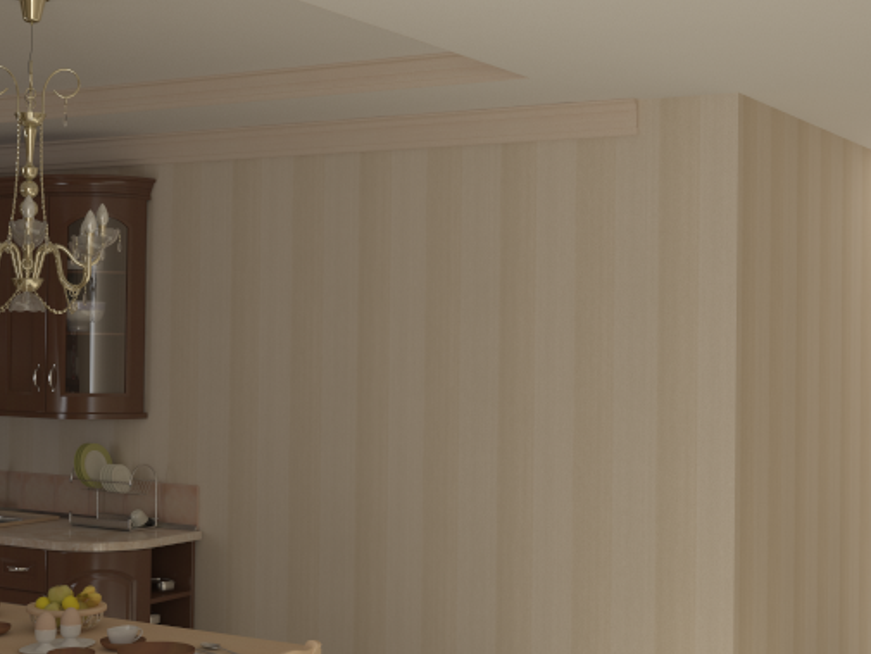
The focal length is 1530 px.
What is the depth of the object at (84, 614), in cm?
452.6
